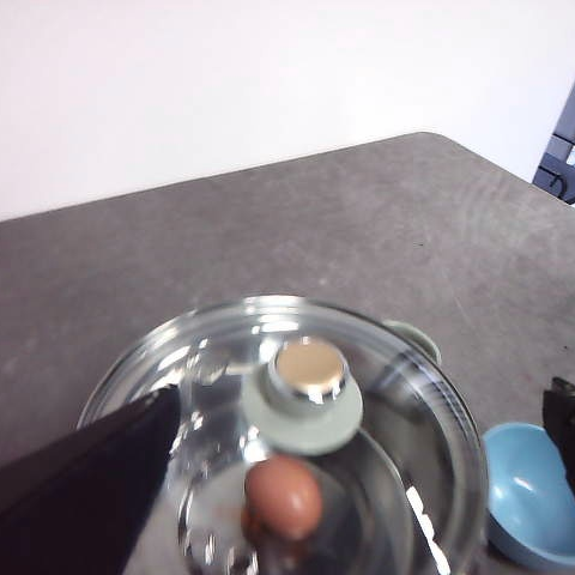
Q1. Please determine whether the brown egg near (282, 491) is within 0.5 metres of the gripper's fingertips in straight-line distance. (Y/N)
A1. Y

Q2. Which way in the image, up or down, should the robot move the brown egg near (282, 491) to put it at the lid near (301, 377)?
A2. Up

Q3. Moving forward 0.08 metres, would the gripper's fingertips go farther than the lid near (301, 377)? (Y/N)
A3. N

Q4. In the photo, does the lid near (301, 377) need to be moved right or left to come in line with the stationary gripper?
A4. Right

